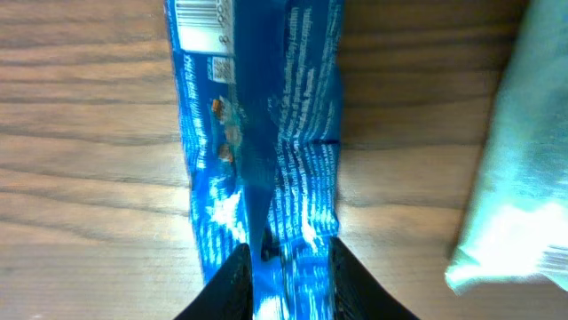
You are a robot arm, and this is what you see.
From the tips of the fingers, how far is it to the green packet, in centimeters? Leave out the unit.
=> 8.1
